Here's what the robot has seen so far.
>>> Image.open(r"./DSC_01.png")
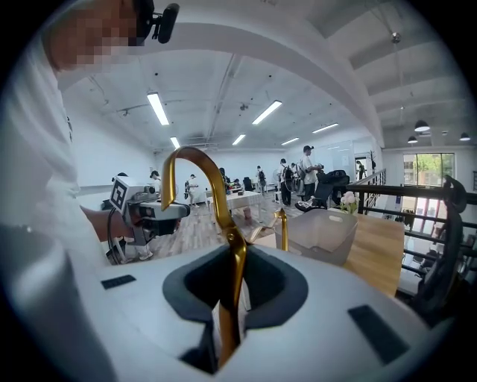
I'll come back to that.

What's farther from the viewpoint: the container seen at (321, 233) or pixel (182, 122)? Pixel (182, 122)
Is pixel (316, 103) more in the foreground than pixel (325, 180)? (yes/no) No
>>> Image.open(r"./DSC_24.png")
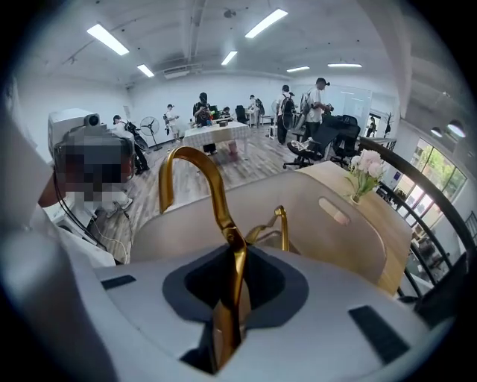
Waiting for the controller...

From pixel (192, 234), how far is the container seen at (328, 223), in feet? 0.9 feet
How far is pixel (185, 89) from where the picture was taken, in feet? 10.9 feet
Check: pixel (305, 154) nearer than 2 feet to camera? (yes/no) No
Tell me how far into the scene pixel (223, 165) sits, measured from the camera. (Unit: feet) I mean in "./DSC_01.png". 18.4 feet
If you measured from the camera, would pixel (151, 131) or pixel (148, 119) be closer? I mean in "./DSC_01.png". Pixel (148, 119)
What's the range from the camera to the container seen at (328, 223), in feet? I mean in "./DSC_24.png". 0.7 feet
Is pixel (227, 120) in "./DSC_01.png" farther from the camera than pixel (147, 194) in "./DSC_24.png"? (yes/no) Yes
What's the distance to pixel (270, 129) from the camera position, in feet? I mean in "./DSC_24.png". 12.0 feet
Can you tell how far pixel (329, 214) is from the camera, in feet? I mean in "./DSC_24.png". 0.7 feet
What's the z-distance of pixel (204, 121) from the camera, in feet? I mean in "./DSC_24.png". 7.3 feet
